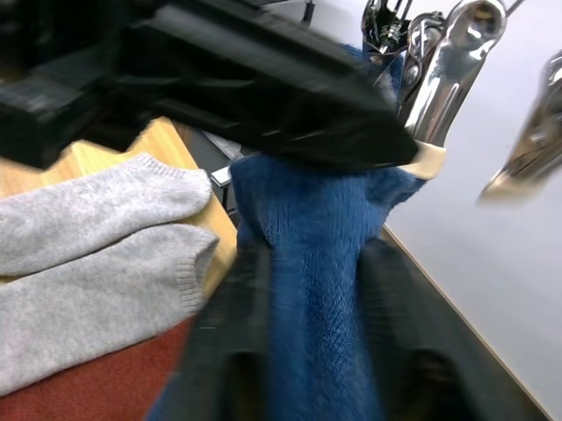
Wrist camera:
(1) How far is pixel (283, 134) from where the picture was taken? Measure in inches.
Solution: Roughly 3.1 in
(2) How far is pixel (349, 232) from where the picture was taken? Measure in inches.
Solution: Roughly 3.5 in
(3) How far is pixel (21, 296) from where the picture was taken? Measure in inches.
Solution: Roughly 8.5 in
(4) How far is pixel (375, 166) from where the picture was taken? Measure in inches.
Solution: Roughly 3.4 in
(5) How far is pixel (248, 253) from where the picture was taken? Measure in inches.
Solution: Roughly 3.3 in
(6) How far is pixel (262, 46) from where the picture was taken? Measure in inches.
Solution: Roughly 2.9 in
